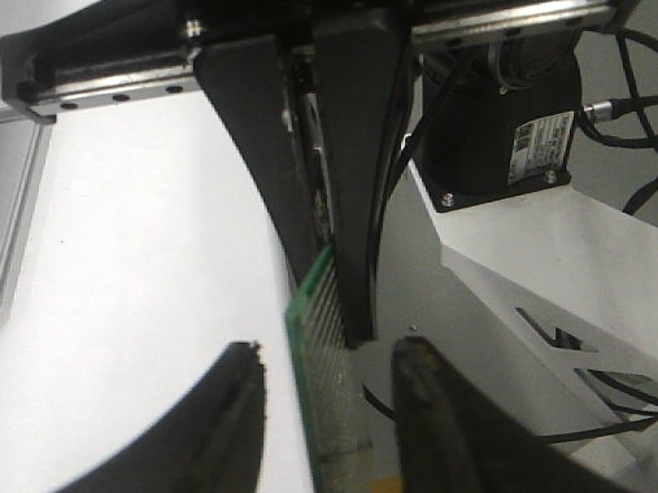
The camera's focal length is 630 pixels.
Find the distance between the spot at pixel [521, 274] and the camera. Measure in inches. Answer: 16.2in
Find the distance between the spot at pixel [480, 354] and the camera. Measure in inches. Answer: 48.0in
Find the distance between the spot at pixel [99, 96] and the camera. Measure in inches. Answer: 6.7in
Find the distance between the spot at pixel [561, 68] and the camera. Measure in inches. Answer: 14.6in
